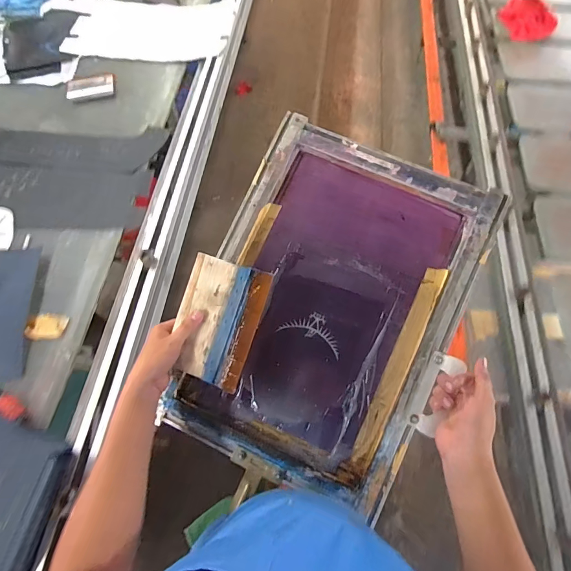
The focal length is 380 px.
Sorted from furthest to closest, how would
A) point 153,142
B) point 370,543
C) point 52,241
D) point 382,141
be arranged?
point 382,141, point 153,142, point 52,241, point 370,543

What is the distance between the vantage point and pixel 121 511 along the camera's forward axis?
465 mm

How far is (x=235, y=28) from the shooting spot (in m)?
1.281

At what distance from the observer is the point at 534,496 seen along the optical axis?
0.671 metres

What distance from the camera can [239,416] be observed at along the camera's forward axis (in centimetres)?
61.2

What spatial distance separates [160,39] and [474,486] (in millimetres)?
1497

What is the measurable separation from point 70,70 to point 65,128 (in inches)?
8.39

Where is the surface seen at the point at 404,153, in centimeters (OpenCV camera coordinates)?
(62.2, -68.6, 199.0)

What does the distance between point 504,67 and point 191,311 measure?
1443 millimetres

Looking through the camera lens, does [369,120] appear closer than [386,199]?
No

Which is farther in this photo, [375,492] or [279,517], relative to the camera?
[375,492]

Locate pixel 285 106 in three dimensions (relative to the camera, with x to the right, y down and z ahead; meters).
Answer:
(-0.002, -1.076, 2.295)

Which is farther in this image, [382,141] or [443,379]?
[382,141]

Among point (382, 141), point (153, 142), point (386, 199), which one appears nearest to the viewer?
point (386, 199)

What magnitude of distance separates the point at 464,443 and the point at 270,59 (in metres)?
2.540

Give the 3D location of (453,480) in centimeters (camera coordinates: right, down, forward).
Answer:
(20.4, 23.7, 46.3)

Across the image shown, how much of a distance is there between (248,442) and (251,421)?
32 millimetres

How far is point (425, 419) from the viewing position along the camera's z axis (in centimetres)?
55.6

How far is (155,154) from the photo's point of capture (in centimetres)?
108.5

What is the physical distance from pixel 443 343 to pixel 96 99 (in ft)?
3.967

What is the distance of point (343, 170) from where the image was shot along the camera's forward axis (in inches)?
24.87

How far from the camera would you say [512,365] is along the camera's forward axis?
78.0 centimetres

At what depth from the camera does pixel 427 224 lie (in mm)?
627
